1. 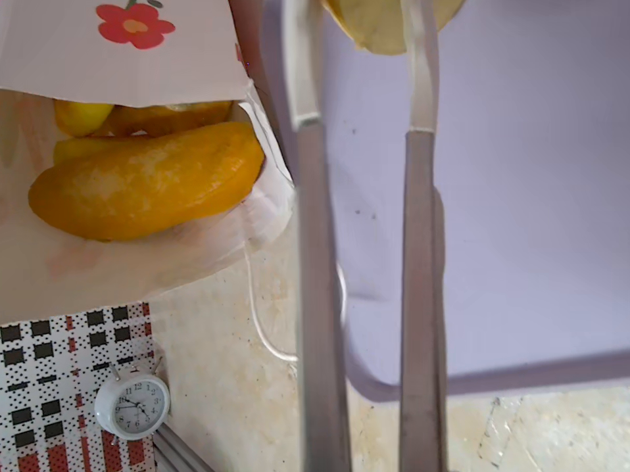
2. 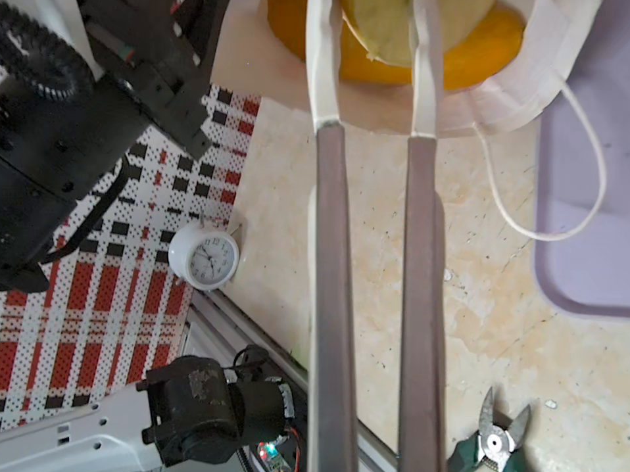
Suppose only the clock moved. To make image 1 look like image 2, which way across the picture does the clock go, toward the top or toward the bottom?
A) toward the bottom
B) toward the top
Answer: B)
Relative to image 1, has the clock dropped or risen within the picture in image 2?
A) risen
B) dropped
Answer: A)
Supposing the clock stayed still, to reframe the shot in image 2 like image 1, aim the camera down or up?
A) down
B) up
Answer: B)
